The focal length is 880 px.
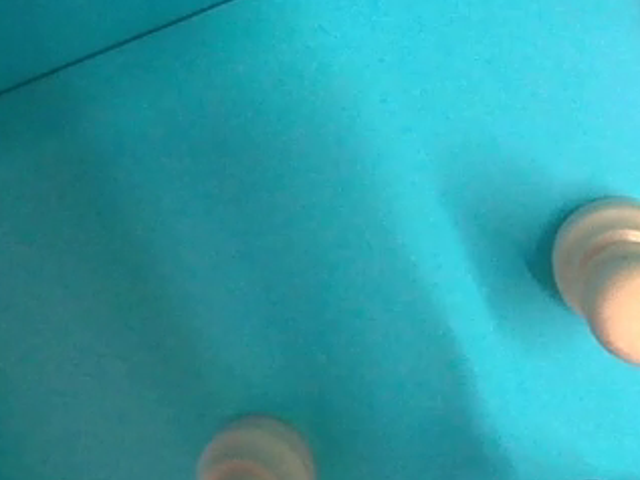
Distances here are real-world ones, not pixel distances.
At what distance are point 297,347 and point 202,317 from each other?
0.047ft

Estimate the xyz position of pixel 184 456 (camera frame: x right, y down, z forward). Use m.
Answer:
(-0.020, 0.032, 0.129)

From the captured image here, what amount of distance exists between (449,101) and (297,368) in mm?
42

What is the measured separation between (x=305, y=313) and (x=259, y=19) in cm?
4.0

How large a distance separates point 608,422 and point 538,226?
0.090ft

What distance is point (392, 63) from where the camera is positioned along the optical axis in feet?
0.371

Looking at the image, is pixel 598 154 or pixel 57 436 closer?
pixel 598 154

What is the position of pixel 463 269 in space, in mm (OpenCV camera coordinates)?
(19, 4, 116)

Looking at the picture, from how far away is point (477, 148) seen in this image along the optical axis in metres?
0.113

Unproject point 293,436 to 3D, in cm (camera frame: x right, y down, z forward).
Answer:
(-0.4, 2.7, 12.2)

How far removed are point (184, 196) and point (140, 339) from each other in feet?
0.074

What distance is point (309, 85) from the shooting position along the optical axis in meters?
0.116

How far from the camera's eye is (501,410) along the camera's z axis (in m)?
0.119

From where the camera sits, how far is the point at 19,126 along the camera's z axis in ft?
0.409

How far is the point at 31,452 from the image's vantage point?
134mm

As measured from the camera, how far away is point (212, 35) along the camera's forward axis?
4.60 inches

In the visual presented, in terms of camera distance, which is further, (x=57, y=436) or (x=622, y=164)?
(x=57, y=436)

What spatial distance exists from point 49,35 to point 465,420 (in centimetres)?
7.3

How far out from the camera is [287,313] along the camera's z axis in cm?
12.2

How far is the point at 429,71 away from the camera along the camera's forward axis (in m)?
0.112
